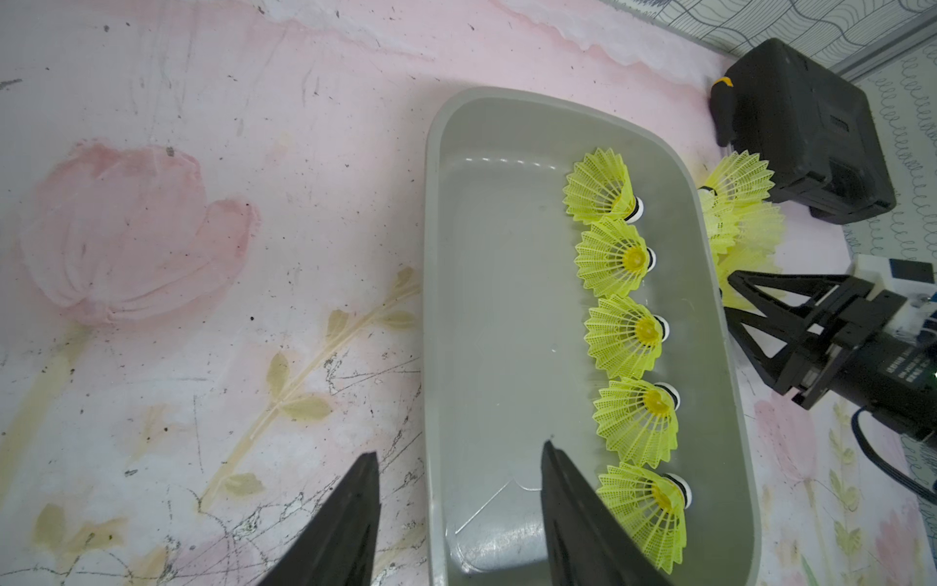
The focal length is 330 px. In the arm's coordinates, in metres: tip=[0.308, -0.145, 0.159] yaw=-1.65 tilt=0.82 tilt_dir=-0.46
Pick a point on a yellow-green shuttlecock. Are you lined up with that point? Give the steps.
Yellow-green shuttlecock: pixel (636, 408)
Spot straight below the gripper: (385, 422)
Gap right in the image: about 0.214 m
Gap up in the image: about 0.003 m
Image right, in the arm's axes = (cos(yaw), sin(yaw)) = (cos(-1.65), sin(-1.65)) = (-0.079, -0.997)
Image up, in the arm's axes = (-sin(yaw), cos(yaw)) = (0.997, -0.079)
Move = gap right * image right + gap up * image up = 0.214 * (-0.079, -0.997) + 0.003 * (0.997, -0.079) = (-0.014, -0.214) m
Target = tip + move = (0.308, -0.145) + (-0.014, -0.214) = (0.294, -0.359) m
Length of the move = sqrt((-0.014)^2 + (-0.214)^2) = 0.214 m
Lined up (within 0.02 m)? 0.214 >= 0.02, so no
